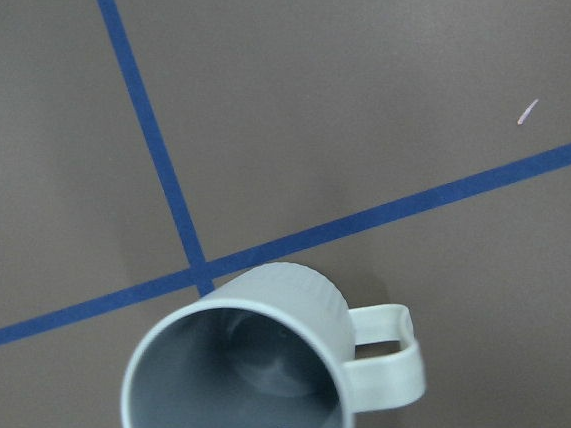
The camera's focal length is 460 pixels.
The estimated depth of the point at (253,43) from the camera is ten inches.
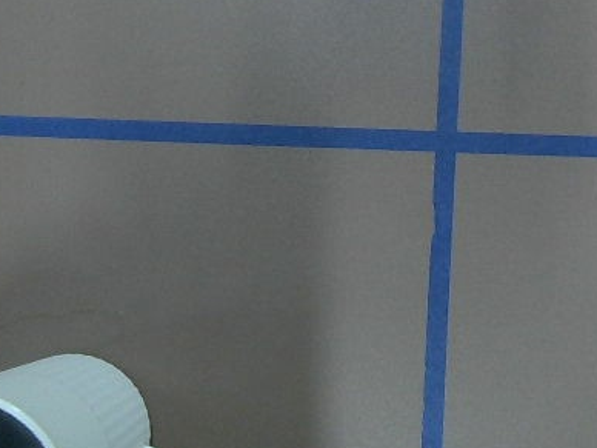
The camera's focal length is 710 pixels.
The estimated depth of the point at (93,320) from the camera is fourteen inches.
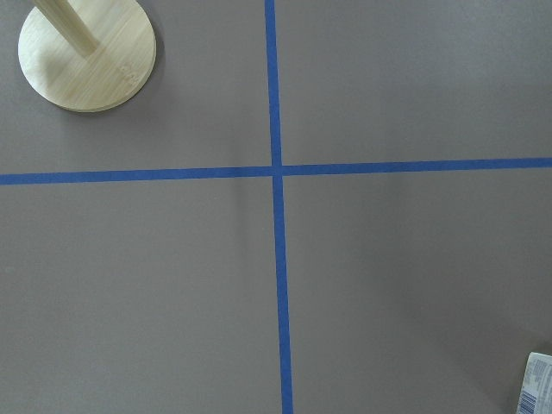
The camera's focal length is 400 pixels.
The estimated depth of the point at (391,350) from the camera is fifteen inches.
